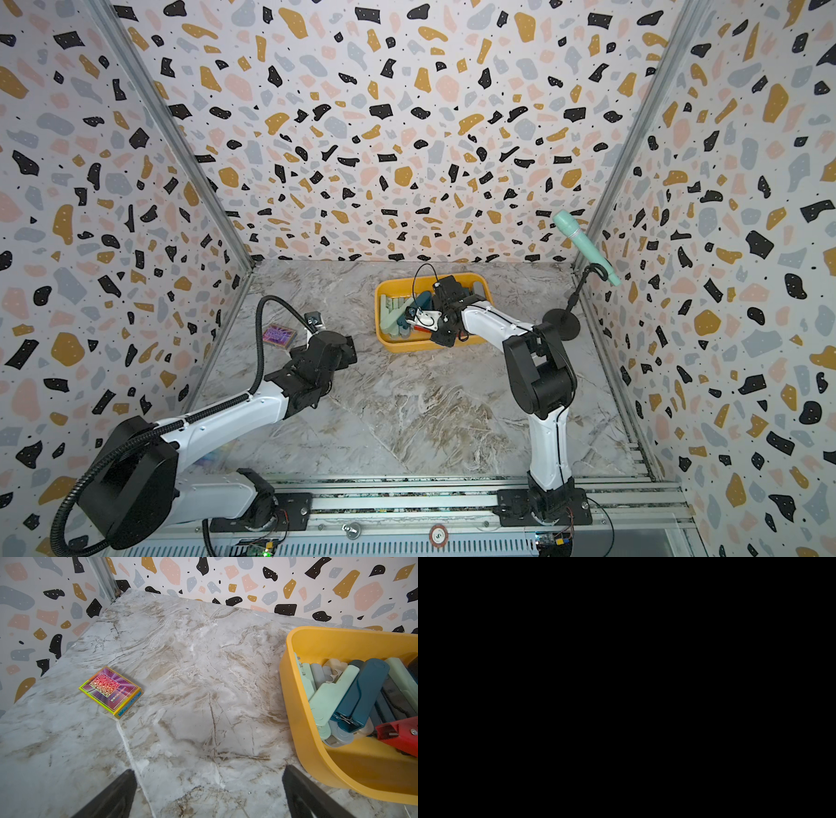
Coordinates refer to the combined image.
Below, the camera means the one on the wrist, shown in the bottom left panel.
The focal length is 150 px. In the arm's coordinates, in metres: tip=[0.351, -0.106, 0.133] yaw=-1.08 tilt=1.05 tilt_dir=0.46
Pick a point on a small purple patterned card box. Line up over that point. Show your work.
Small purple patterned card box: pixel (110, 690)
Where the gripper would land: (202, 786)
Gap right in the picture ≈ -0.159 m
Gap up in the picture ≈ 0.131 m
Picture right, in the arm's axes = (cos(yaw), sin(yaw)) = (cos(-1.08), sin(-1.08)) = (0.471, -0.882)
Picture up, in the arm's axes = (-sin(yaw), cos(yaw)) = (0.882, 0.471)
Move = gap right × picture right + gap up × picture up = -0.159 × (0.471, -0.882) + 0.131 × (0.882, 0.471) = (0.041, 0.202) m
New position = tip + move = (0.351, -0.106) + (0.041, 0.202) = (0.392, 0.096) m
Length of the move = √(0.041² + 0.202²) = 0.206 m
Lined up to begin with (within 0.02 m)? 0.206 ≥ 0.02, so no
